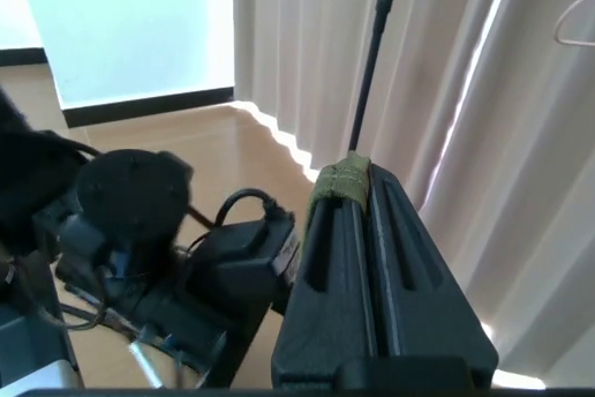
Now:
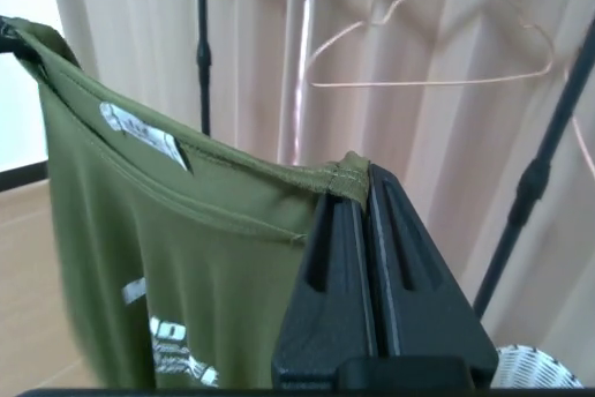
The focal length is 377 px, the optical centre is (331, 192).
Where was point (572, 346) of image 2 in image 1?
out of view
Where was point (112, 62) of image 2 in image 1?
[284, 2]
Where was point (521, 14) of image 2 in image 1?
out of view
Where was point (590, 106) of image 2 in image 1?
out of view
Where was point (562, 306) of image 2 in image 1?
out of view
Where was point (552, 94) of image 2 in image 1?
out of view
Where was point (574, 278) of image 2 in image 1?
out of view
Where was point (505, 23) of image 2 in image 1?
out of view
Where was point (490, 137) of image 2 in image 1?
out of view
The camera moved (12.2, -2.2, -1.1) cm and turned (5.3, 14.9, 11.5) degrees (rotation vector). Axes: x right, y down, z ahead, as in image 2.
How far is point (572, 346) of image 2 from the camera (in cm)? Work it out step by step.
Same point in image 1: out of view, so can't triangulate
Depth by eye ≈ 75.1 cm
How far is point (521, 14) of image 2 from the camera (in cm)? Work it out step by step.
Same point in image 1: out of view, so can't triangulate
Depth by eye ≈ 57.6 cm
